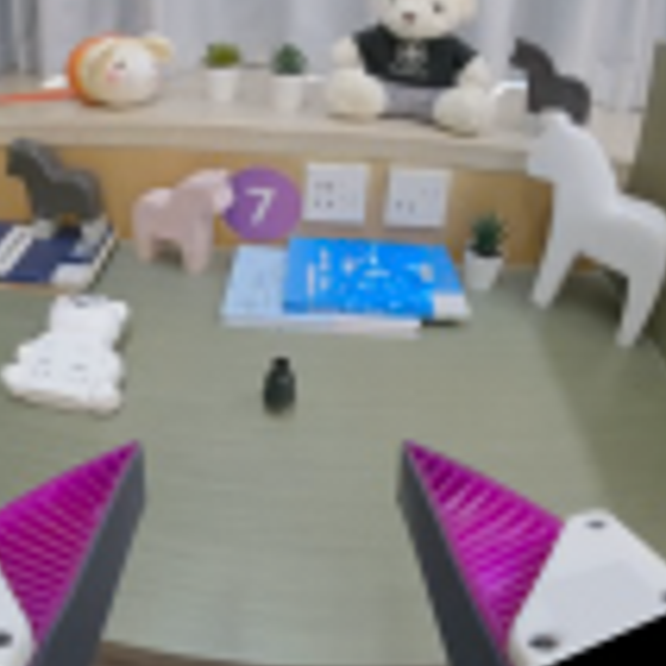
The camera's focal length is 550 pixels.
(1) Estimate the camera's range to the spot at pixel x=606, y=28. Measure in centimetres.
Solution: 99.5 cm
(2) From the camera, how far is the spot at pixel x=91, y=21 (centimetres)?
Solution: 90.6 cm
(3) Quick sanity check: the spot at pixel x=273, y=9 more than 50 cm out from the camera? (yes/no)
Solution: yes
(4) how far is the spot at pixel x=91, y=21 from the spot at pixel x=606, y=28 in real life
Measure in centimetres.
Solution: 114.0 cm
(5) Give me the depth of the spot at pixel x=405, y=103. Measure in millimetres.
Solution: 752 mm
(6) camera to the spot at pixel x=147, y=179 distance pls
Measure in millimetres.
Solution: 741 mm
